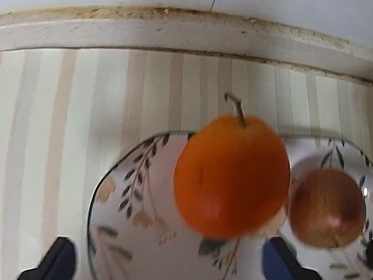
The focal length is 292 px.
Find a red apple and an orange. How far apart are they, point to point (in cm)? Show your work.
Red apple: at (327, 208), depth ≈ 17.8 cm
Orange: at (231, 177), depth ≈ 16.0 cm
Difference across the image ≈ 7.9 cm
Depth difference = 17.8 − 16.0 = 1.8 cm
Total distance = √(difference across the image² + depth difference²) = √(7.9² + 1.8²) = 8.1 cm
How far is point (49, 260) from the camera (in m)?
0.09
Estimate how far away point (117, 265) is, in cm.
21.0
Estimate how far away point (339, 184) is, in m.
0.19
